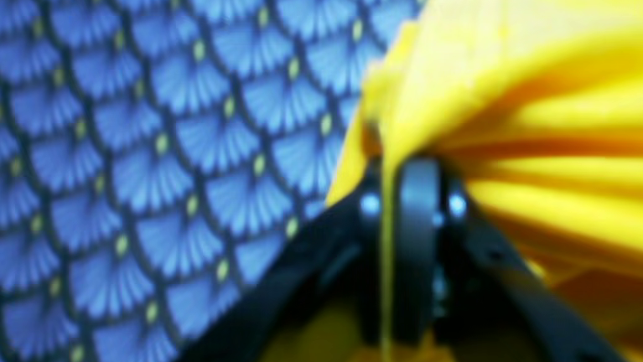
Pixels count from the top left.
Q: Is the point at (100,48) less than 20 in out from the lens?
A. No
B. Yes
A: B
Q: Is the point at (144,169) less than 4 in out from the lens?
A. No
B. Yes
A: A
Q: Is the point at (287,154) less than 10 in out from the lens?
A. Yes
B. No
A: A
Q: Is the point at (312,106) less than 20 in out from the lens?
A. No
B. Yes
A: B
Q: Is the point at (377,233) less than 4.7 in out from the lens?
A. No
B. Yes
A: B
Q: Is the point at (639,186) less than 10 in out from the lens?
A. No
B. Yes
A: B
